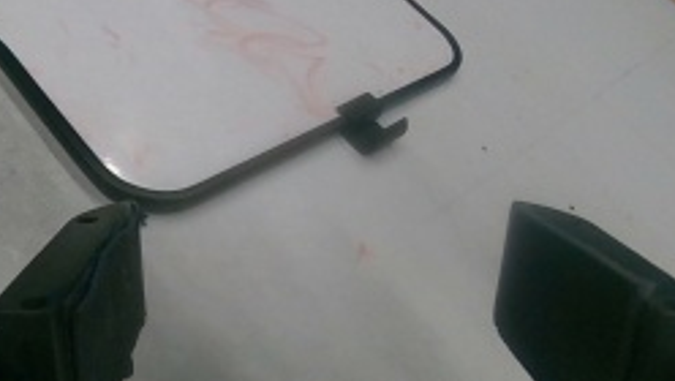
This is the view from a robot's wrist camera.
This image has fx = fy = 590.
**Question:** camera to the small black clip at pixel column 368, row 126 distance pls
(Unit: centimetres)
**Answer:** about 19.4 cm

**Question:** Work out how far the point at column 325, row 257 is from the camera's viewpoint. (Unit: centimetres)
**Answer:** about 16.0 cm

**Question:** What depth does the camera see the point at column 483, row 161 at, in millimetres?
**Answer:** about 214 mm

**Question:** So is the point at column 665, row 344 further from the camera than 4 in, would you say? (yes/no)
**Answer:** no

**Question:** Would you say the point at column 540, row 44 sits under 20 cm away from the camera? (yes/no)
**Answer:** no

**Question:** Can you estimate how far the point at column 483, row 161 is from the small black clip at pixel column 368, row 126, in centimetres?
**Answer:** about 4.6 cm

